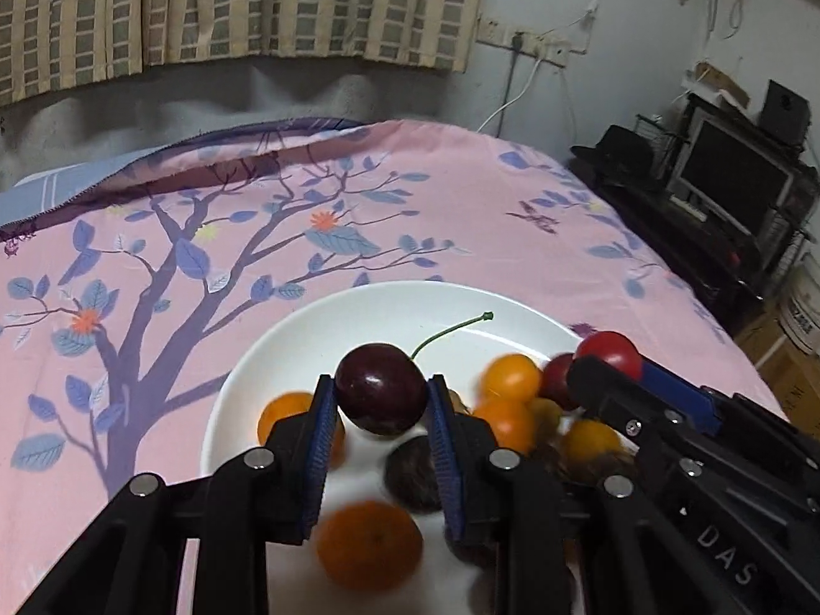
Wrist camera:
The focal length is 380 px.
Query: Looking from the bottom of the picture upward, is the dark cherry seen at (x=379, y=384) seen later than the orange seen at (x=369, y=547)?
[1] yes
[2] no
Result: 1
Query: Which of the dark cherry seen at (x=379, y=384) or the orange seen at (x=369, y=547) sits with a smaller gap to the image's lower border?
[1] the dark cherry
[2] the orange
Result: 2
